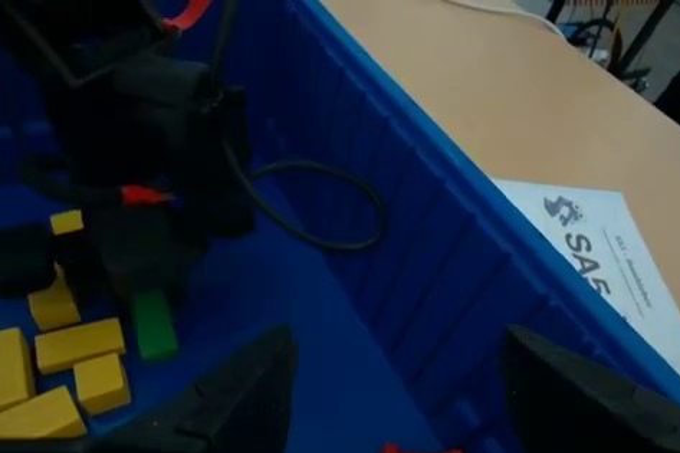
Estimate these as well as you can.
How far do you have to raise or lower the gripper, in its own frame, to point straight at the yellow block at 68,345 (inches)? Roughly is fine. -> Down: 5 inches
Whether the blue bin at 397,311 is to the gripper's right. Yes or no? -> Yes
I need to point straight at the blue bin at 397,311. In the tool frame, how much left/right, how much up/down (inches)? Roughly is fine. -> Right: 1 inch; down: 5 inches
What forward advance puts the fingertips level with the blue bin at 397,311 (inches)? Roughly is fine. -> About 10 inches
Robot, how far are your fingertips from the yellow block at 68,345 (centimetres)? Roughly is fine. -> About 34 centimetres
